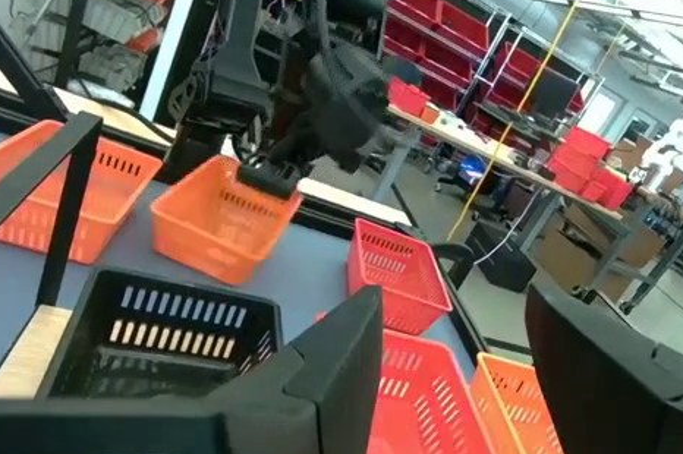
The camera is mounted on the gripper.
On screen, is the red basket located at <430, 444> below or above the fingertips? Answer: below
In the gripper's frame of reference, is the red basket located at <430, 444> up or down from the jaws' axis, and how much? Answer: down by 21.0 cm
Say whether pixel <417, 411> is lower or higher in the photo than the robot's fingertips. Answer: lower
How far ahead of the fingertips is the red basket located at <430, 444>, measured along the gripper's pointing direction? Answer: roughly 16.1 cm
